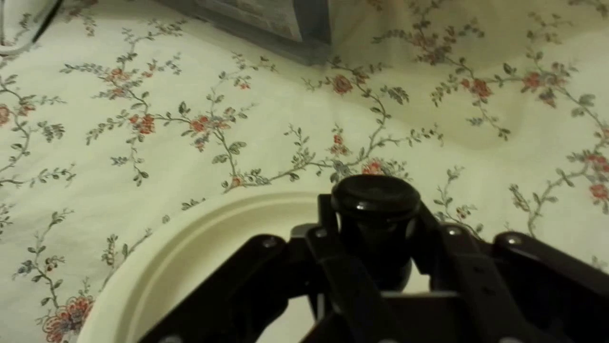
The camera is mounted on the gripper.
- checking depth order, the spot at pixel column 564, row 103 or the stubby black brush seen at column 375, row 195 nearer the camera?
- the stubby black brush seen at column 375, row 195
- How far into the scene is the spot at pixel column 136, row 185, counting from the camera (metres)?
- 0.297 metres
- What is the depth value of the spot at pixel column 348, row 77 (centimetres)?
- 36.2 centimetres
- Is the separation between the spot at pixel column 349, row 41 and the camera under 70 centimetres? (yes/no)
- yes
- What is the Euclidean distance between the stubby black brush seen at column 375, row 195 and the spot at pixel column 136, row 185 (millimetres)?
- 232 millimetres
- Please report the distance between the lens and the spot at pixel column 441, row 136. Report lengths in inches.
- 12.5 inches
